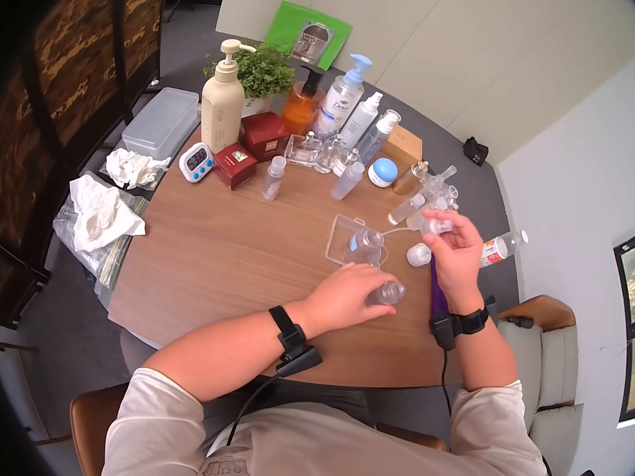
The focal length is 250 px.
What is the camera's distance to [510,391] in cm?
24.9

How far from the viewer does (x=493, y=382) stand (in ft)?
0.934

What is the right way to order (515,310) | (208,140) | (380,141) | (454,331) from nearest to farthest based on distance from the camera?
(454,331) < (208,140) < (380,141) < (515,310)

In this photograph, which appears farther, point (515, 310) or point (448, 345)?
point (515, 310)

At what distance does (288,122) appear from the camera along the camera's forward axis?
18.69 inches

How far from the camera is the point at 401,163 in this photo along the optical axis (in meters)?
0.665

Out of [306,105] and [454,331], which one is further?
[306,105]

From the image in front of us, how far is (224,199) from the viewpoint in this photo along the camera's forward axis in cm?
43.2

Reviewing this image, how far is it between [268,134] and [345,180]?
0.206 metres

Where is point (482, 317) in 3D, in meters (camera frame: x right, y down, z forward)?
(0.254, 0.126, 0.306)

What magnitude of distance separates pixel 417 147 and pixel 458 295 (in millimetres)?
499

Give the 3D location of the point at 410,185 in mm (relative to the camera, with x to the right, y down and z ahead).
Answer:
(228, -131, 565)

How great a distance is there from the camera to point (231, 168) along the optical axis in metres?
0.403

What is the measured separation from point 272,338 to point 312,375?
0.422 feet

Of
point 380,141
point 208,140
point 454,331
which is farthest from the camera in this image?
point 380,141

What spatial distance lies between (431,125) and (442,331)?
2402 millimetres

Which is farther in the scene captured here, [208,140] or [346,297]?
[208,140]

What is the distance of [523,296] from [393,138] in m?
2.205

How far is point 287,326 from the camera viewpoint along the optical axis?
31.5 cm

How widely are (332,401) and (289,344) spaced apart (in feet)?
1.079

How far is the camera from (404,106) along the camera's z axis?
214.6 cm

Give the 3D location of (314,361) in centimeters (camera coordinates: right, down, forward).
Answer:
(-0.8, 18.6, 33.7)

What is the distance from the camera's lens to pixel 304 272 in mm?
424
